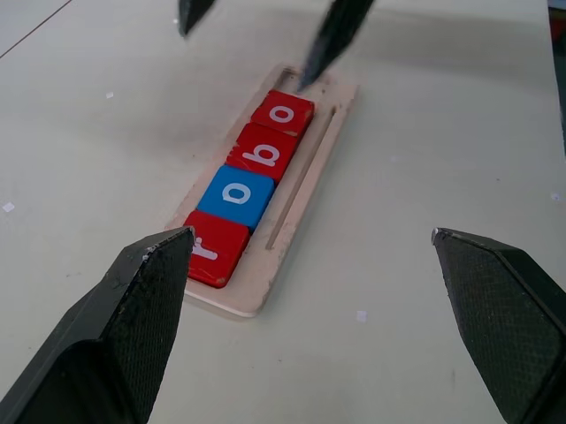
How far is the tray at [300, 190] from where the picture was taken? It's roughly 7.7 inches from the lens.
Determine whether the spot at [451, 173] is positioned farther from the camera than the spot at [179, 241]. yes
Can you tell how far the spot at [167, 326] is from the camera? About 3.2 inches.
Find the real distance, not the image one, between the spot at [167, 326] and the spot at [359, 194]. Roughly 5.6 inches.
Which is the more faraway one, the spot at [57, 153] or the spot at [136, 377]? The spot at [57, 153] is further.
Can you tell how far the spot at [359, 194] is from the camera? Roughly 7.9 inches.
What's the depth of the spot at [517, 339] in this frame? 2.7 inches, roughly.
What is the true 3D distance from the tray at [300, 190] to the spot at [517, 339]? ~5.4 inches
